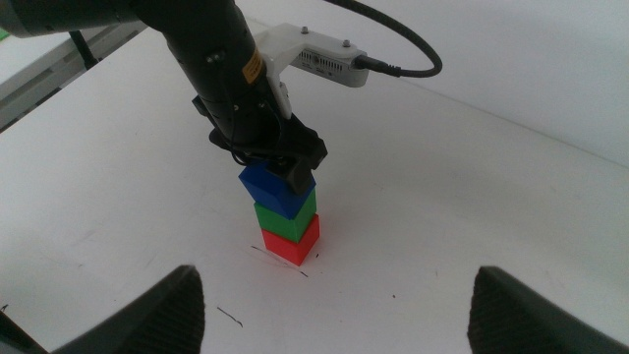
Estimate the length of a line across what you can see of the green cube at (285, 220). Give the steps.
Physical span ~ 6.2 cm
Opposite edges: (261, 226), (313, 214)
Span in the image = sqrt((313 - 261)**2 + (226 - 214)**2) = 53 px
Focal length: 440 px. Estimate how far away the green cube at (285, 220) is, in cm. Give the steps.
Distance from the camera = focal length * physical span / span in the image = 440 * 6.2 / 53 = 51.5 cm
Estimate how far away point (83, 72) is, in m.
0.87
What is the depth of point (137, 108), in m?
0.72
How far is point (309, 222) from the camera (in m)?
0.51
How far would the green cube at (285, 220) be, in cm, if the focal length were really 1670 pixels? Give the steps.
Distance from the camera = focal length * physical span / span in the image = 1670 * 6.2 / 53 = 195.4 cm
